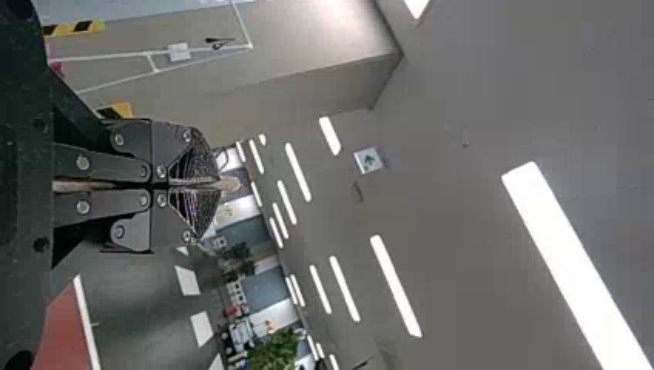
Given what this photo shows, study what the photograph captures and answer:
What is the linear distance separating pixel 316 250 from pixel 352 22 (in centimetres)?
562.9

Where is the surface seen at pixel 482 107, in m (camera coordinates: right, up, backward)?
(0.899, 0.459, -2.001)

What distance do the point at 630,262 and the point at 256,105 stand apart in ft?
7.527

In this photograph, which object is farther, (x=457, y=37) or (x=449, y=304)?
(x=449, y=304)

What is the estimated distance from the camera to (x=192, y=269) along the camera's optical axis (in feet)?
24.630

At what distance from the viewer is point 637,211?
139.8cm

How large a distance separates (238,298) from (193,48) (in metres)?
13.184

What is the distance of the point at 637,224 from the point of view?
4.630ft

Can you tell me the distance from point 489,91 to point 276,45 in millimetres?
1403

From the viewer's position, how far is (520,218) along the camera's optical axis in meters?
2.004

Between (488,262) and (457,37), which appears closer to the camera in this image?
(457,37)

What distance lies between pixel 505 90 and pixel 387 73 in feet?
3.639

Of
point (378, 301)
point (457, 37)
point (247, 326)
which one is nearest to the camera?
point (457, 37)

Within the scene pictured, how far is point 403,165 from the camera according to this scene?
9.972 feet

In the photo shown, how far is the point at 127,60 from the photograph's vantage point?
2.038 meters

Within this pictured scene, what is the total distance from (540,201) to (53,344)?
2894mm

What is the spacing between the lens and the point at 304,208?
7.301 meters

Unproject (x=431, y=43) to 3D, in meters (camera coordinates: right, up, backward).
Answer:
(0.660, 0.933, -2.224)

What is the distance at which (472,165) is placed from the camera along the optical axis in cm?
222.6

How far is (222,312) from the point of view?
10.346 m

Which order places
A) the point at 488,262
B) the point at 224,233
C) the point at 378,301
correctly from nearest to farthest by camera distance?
the point at 488,262
the point at 378,301
the point at 224,233

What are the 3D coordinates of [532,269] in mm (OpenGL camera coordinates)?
(1228, -524, -2033)

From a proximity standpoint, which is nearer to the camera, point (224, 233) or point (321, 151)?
point (321, 151)
